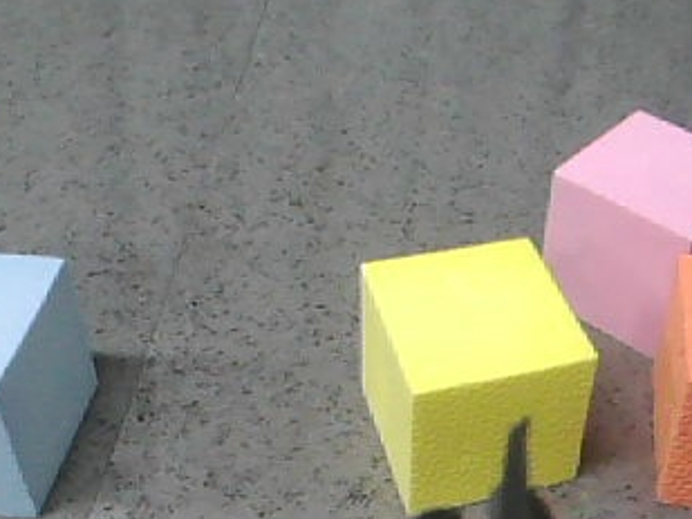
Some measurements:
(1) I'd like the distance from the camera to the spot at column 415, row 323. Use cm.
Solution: Close to 34.0 centimeters.
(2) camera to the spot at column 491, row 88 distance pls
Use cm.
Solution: It's roughly 56.2 centimeters from the lens.
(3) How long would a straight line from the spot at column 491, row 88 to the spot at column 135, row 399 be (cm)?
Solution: Around 25.8 centimeters, point to point.
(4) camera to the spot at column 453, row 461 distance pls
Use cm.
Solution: The spot at column 453, row 461 sits about 34.3 centimeters away.
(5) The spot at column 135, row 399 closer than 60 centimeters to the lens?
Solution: Yep
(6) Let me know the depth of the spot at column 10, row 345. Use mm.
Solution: Estimated at 341 millimeters.
